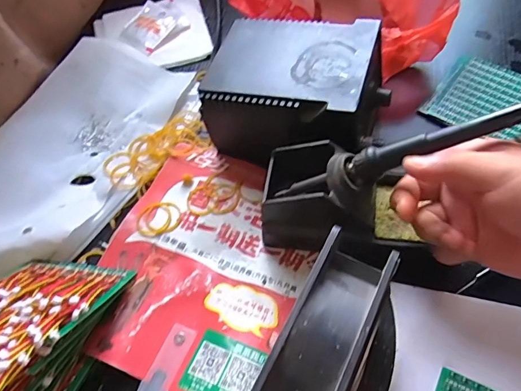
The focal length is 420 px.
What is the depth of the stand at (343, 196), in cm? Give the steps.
Edge pixels: (263, 244), (427, 245)
Real span ≈ 13.1 cm
Span in pixels = sqrt((427 - 263)^2 + (245 - 244)^2) = 164 px
Distance from the camera = focal length * real span / span in pixels = 420 * 13.1 / 164 = 33.5 cm
